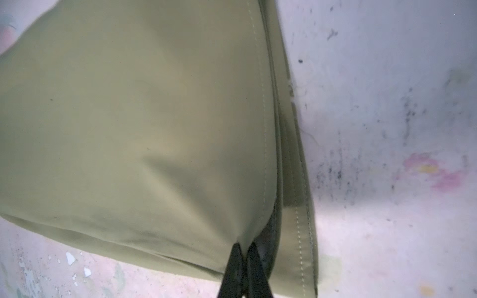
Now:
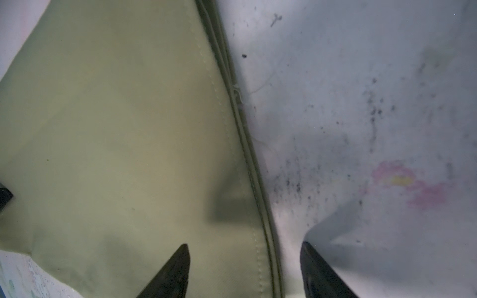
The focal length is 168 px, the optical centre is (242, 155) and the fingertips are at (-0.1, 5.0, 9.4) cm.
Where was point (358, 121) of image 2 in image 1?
[395, 120]
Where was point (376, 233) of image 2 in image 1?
[404, 212]
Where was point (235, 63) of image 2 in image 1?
[291, 66]
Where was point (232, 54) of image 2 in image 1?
[289, 58]
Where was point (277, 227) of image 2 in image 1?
[316, 209]
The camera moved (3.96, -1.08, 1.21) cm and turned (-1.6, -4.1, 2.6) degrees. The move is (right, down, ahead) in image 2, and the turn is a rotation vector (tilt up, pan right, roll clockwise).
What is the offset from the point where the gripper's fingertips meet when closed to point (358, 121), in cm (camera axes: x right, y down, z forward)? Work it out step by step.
Match in image 1: (395, 120)
Lens distortion: small
Corrected for the turn = (395, 120) rotated by (1.6, 4.1, -2.6) degrees = (418, 105)
Shift in x = 418 - 358 = 60 px
Pixels from centre = 418 - 242 = 176 px
Depth = (focal length * move right - pixels from centre * move ahead) / shift = (168 * 3.96 - 176 * 1.21) / 60 = (665.28 - 212.96) / 60 = 452.32 / 60 = 7.5 cm
Right of the camera = (x - centre x) * depth / focal length = (358 - 242) * 7.5 / 168 = 5.2 cm
Down from the camera = (y - centre y) * depth / focal length = (121 - 155) * 7.5 / 168 = -1.5 cm
Offset = (right, down, depth) - fingertips = (5.2, -1.5, 7.5) - (-0.1, 5.0, 9.4) = (5.3, -6.5, -1.9) cm
Is that point where the fingertips would close? no
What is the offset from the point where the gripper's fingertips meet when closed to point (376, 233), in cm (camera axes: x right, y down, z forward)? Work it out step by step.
Match in image 1: (404, 212)
Lens distortion: small
Corrected for the turn = (404, 212) rotated by (1.6, 4.1, -2.6) degrees = (430, 203)
Shift in x = 430 - 376 = 54 px
Pixels from centre = 430 - 242 = 188 px
Depth = (focal length * move right - pixels from centre * move ahead) / shift = (168 * 3.96 - 188 * 1.21) / 54 = (665.28 - 227.48) / 54 = 437.8 / 54 = 8.1 cm
Right of the camera ~ 6.5 cm
Down from the camera ~ 3.5 cm
Offset = (right, down, depth) - fingertips = (6.5, 3.5, 8.1) - (-0.1, 5.0, 9.4) = (6.6, -1.5, -1.3) cm
Is that point where the fingertips would close? no
